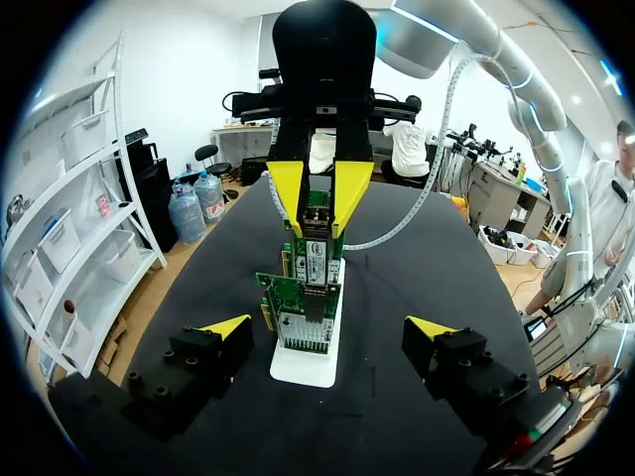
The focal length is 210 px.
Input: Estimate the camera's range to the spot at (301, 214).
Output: Close to 0.13 m.
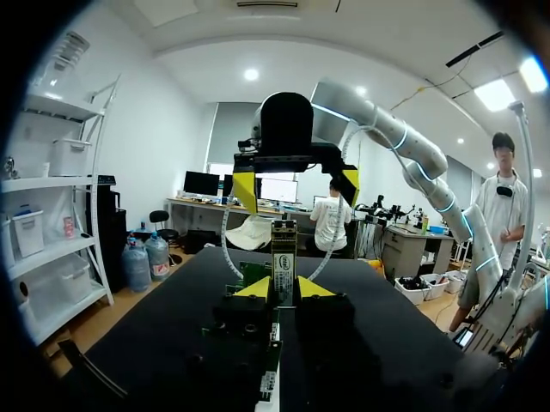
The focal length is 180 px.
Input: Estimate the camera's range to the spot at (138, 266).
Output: Close to 1.11 m.
